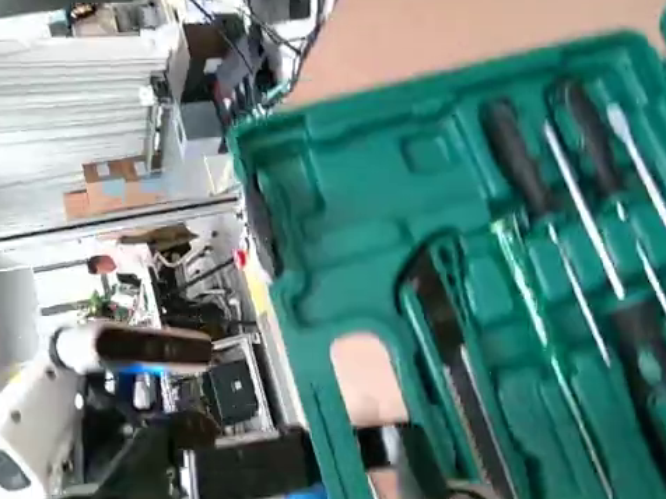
| 3D dist the surface at (329, 235) to the surface at (175, 355) | 4.8 in |
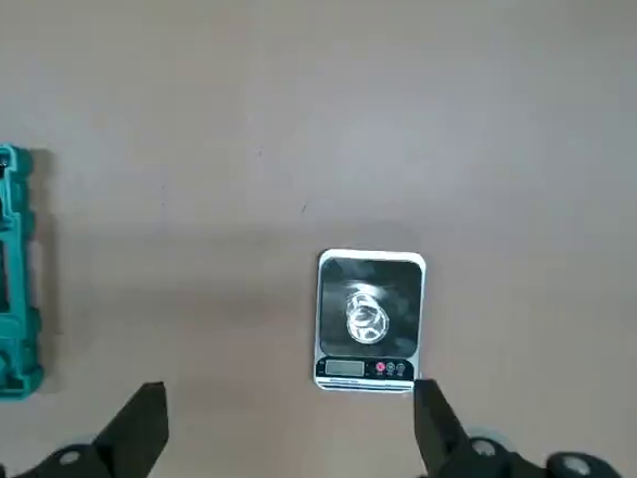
| 3D dist the surface at (0, 304) to the surface at (264, 122) | 17.2 in |
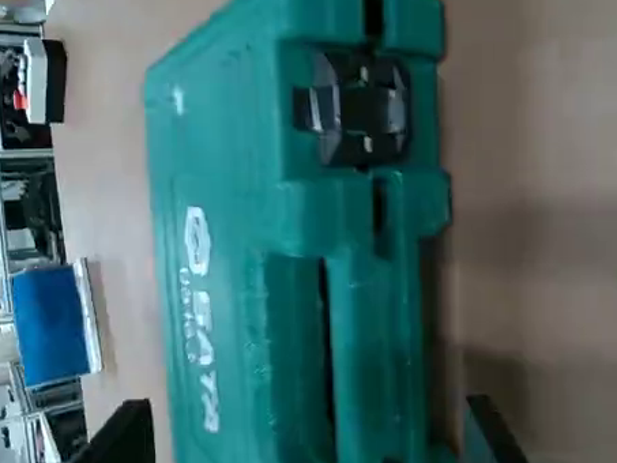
| 3D dist the surface at (425, 259) to the surface at (232, 189) | 4.2 in |
